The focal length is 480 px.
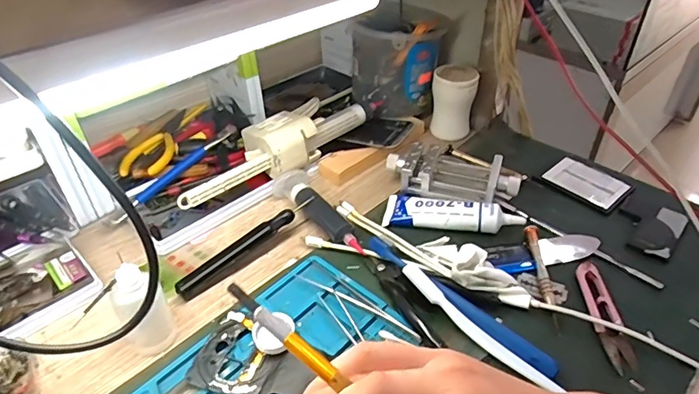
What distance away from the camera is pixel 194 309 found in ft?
1.401

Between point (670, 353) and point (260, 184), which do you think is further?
point (260, 184)

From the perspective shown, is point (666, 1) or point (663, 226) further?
point (666, 1)

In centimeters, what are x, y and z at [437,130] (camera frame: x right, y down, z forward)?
(11.5, -8.7, 62.9)

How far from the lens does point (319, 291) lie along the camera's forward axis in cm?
42.0

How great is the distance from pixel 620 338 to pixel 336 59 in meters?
0.545

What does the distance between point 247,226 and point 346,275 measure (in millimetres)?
129

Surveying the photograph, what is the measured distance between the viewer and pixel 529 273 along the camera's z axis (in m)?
0.438

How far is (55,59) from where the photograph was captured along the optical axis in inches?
10.95

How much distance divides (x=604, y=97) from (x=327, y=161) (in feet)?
2.695

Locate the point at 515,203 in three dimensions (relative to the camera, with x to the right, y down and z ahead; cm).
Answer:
(17.7, 0.6, 51.0)

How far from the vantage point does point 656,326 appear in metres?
0.385

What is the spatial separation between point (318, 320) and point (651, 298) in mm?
286

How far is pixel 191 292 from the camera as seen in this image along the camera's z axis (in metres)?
0.431

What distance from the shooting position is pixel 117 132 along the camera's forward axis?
1.931 feet

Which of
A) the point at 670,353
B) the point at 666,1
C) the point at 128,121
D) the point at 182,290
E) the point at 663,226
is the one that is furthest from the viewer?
the point at 666,1

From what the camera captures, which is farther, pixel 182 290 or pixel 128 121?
pixel 128 121

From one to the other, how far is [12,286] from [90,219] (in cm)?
9.2

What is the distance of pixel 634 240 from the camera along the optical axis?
464 mm

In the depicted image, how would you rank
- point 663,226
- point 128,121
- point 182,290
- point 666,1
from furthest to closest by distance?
point 666,1, point 128,121, point 663,226, point 182,290

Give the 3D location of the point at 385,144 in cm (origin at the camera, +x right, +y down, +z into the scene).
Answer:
(4.5, -6.6, 59.8)

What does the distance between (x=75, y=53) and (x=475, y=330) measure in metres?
0.338

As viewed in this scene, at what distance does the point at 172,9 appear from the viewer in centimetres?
30.1
